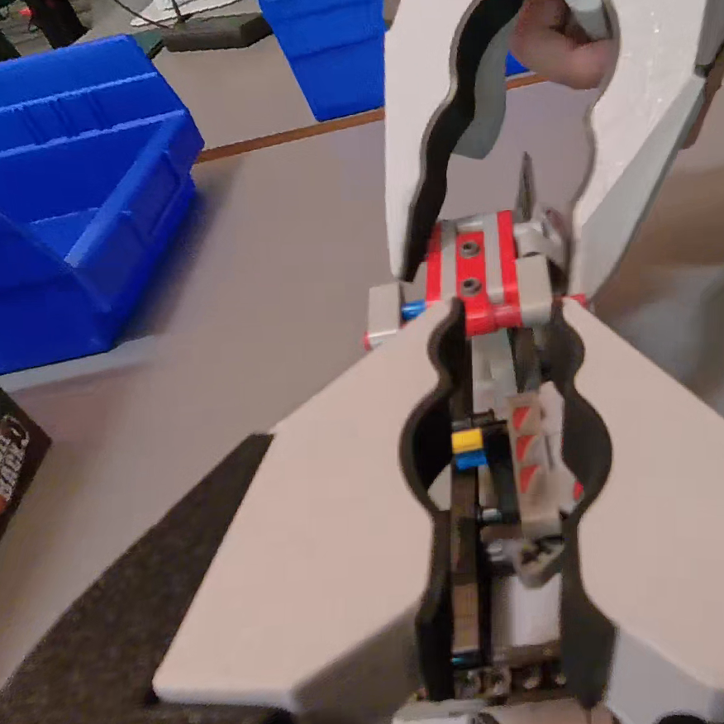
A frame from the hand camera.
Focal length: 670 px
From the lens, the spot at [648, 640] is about 6.2 cm away.
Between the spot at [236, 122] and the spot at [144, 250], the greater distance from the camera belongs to the spot at [236, 122].
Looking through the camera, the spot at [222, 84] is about 72.1 cm away.
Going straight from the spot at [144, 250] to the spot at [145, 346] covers 6.2 cm.
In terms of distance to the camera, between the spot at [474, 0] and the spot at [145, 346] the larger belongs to the spot at [145, 346].
